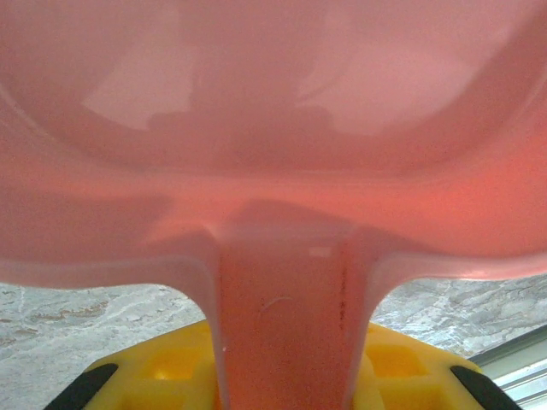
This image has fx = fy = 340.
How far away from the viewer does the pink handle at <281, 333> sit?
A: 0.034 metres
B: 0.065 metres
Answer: B
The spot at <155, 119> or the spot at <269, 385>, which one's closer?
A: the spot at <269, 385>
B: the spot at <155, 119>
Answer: A
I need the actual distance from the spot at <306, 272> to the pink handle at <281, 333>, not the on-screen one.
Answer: 0.013 metres
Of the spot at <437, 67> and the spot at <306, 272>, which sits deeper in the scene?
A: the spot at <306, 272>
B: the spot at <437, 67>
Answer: B
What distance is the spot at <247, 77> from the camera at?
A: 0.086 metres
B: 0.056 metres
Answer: A
